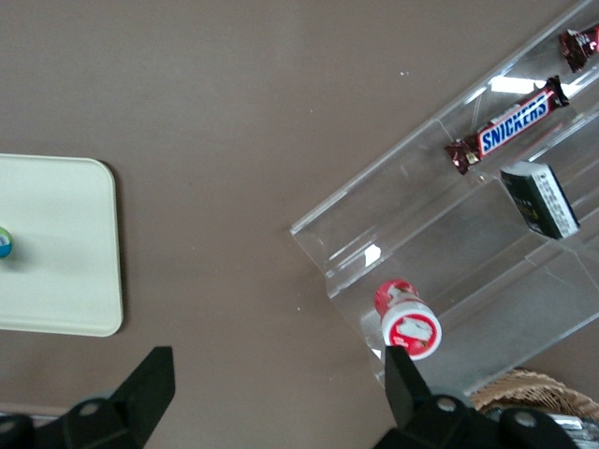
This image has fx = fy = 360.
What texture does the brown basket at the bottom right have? A woven, wicker-like texture
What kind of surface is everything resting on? The things are on a plain, brownish-grey surface.
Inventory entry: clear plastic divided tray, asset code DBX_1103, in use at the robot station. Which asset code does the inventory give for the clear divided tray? DBX_1103
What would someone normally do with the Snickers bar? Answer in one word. Eat
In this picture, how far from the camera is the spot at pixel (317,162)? The estimated depth of the spot at pixel (317,162) from the camera is 48.1 cm.
